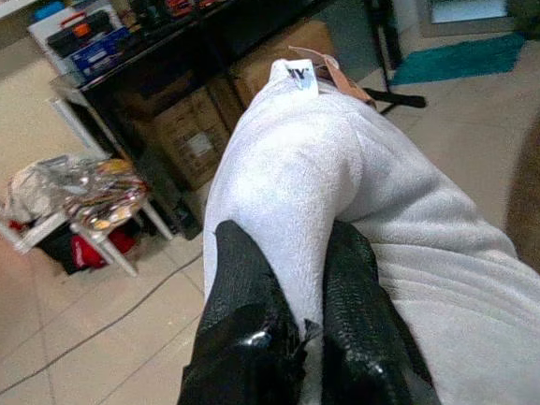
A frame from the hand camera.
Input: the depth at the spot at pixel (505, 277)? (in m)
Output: about 0.106m
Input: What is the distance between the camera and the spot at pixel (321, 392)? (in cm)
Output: about 6.1cm
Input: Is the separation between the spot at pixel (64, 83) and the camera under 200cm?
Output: yes
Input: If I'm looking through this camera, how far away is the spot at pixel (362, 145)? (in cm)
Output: about 10.4cm
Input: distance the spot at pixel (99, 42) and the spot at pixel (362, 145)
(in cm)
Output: about 157.8cm
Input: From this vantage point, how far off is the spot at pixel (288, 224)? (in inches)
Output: about 2.8in
